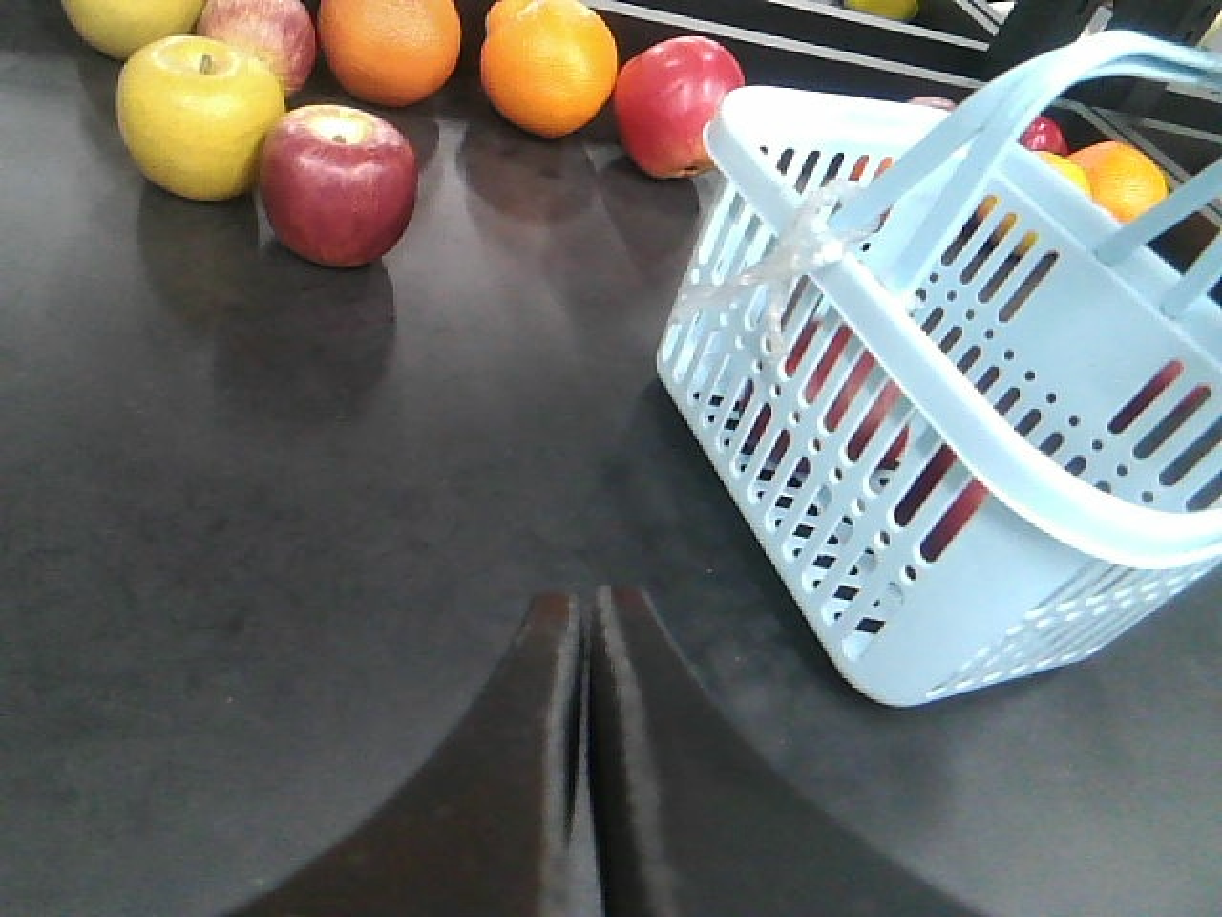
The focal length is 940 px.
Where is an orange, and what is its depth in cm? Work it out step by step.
Location: (392, 48)
Edge pixels: (325, 53), (457, 53)
Span in pixels = 457 - 325 = 132 px
Real span ≈ 8.6 cm
Depth = focal length * real span / span in pixels = 940 * 8.6 / 132 = 61.2 cm
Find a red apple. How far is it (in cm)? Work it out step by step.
Location: (337, 170)
Edge pixels: (338, 106), (338, 266)
Span in pixels = 266 - 106 = 160 px
Real span ≈ 8.2 cm
Depth = focal length * real span / span in pixels = 940 * 8.2 / 160 = 48.2 cm
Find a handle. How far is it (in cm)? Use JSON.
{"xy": [982, 128], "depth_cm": 30.3}
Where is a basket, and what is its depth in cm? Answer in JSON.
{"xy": [948, 400], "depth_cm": 30.8}
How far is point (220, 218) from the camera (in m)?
0.512
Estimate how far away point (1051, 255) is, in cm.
48.4
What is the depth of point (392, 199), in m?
0.484
